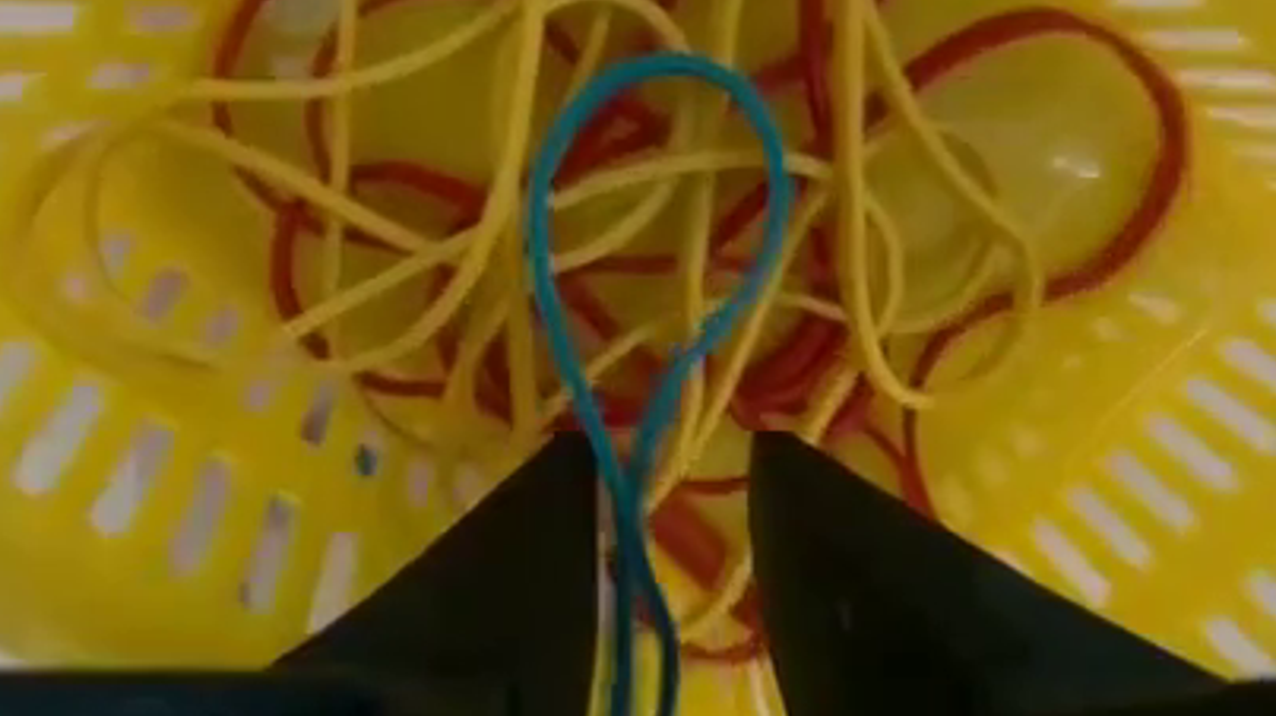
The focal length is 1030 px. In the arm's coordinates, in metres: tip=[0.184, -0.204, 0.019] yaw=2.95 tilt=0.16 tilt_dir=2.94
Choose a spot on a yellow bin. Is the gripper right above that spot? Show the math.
Yellow bin: pixel (1271, 454)
Going straight down, the gripper lands at: (660, 439)
Error right in the picture: about 0.074 m
Error up in the picture: about -0.006 m
Picture right, in the arm's axes = (cos(yaw), sin(yaw)) = (cos(2.95), sin(2.95)) = (-0.982, 0.190)
Picture up, in the arm's axes = (-sin(yaw), cos(yaw)) = (-0.190, -0.982)
Move = error right * picture right + error up * picture up = 0.074 * (-0.982, 0.190) + (-0.006) * (-0.190, -0.982) = (-0.072, 0.020) m
New position = tip + move = (0.184, -0.204) + (-0.072, 0.020) = (0.112, -0.184) m
Length of the move = sqrt((-0.072)^2 + 0.020^2) = 0.075 m
Lined up (within 0.02 m)? 0.075 >= 0.02, so no
